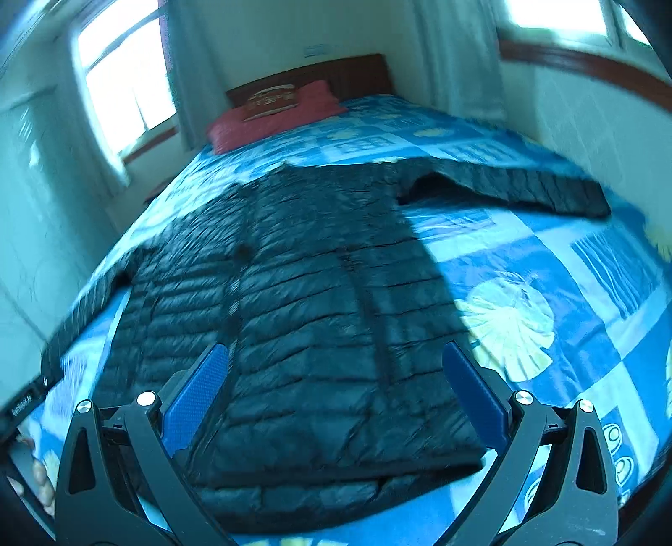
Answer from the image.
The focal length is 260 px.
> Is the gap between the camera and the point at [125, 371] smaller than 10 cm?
No
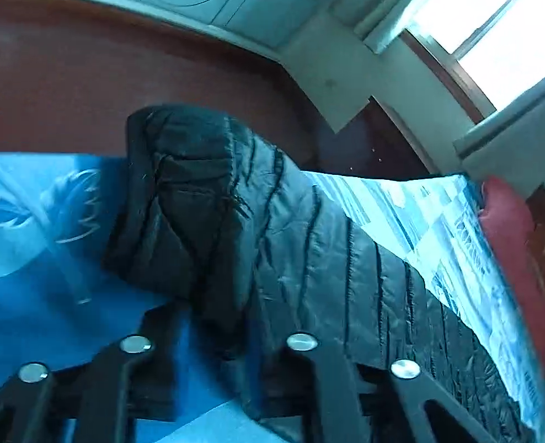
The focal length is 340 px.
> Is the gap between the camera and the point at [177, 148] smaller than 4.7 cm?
No
